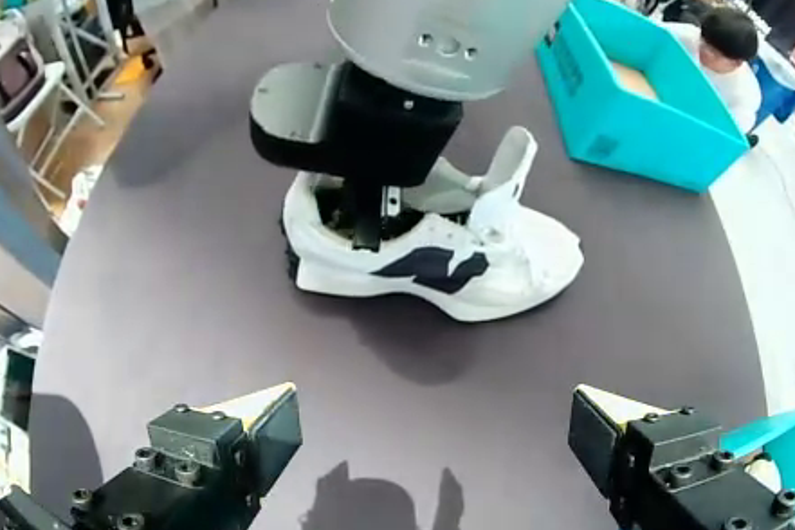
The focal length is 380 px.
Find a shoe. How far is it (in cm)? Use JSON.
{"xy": [480, 256], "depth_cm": 32.0}
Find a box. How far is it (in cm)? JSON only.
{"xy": [682, 139], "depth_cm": 45.3}
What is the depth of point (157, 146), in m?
0.380
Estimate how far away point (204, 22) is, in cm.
52.3
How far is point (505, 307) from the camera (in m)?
0.355
